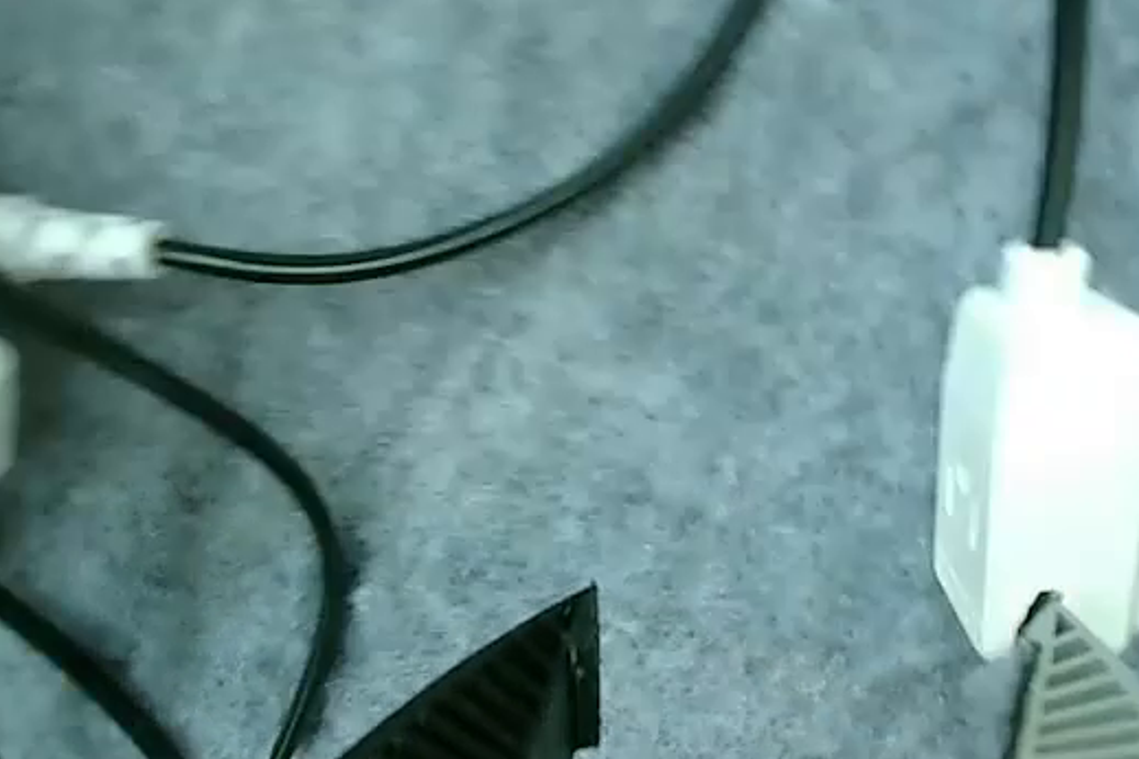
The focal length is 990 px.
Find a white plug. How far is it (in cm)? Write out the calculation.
Pixel: (1056, 371)
Endpoints: (1042, 591), (1060, 247)
Size in pixels = √((1060 − 1042)² + (591 − 247)²) = 344 px
True size ≈ 4.4 cm
Depth = focal length × true size / size in pixels = 990 × 4.4 / 344 = 12.7 cm
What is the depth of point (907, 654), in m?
0.168
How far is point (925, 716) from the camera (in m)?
0.173
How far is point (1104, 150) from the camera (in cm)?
13.3
